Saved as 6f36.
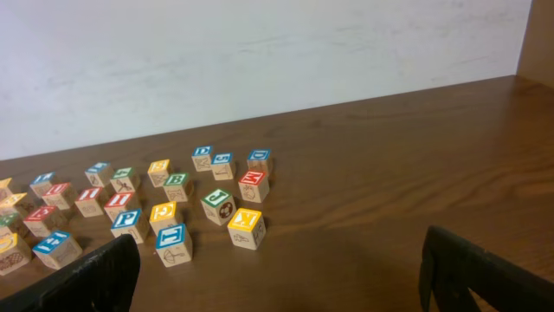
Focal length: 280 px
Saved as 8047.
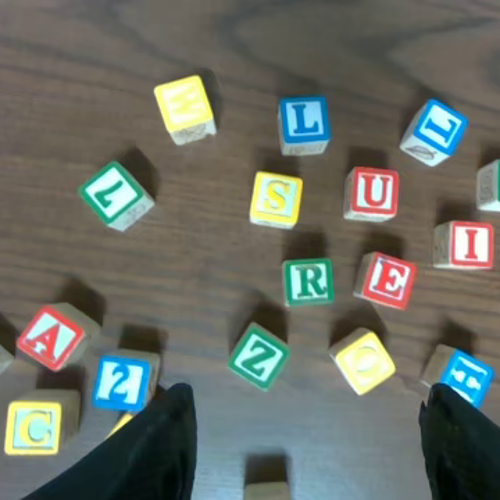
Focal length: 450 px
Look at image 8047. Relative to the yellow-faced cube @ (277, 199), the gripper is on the right.
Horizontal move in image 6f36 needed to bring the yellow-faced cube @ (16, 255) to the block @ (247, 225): right.
